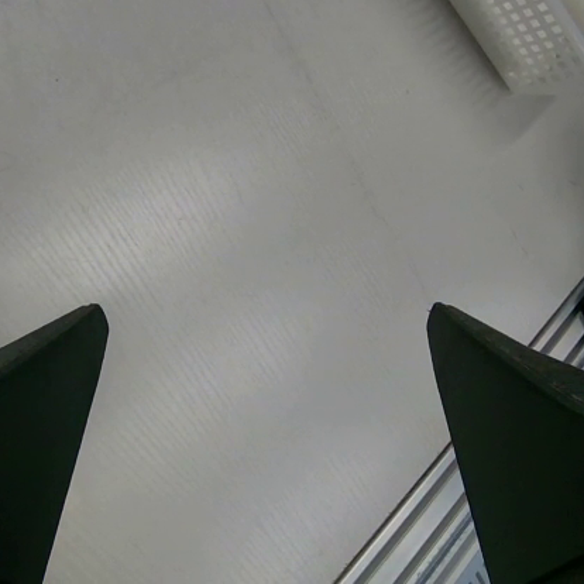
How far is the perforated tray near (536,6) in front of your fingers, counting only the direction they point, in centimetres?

33.8 centimetres

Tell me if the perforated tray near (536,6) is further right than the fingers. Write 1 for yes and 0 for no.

1

